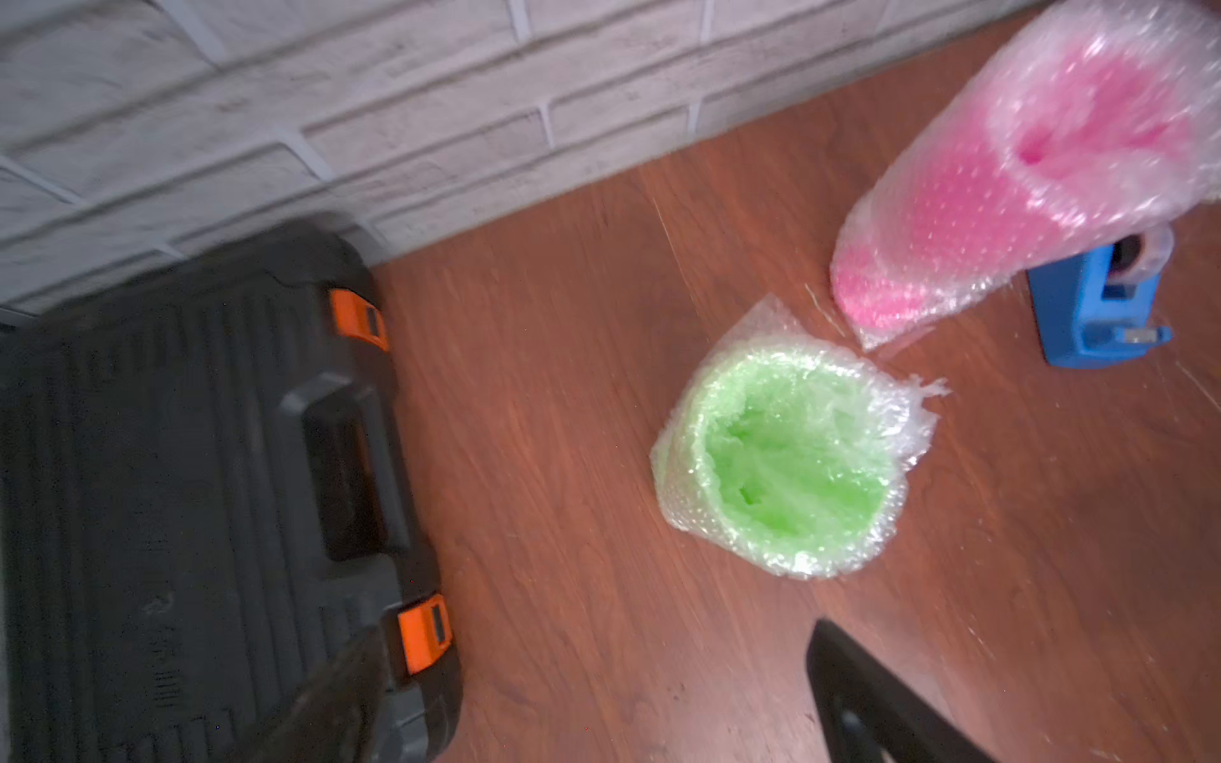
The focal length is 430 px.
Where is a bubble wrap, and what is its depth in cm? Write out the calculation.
Pixel: (1070, 149)
Opposite edges: (986, 63), (1070, 256)
Size in pixels = √((1070 − 986)² + (256 − 63)²) = 210 px
True size ≈ 10.2 cm
Depth = focal length × true size / size in pixels = 430 × 10.2 / 210 = 20.9 cm
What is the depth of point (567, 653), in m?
0.337
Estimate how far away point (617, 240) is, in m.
0.403
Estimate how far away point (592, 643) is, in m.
0.336
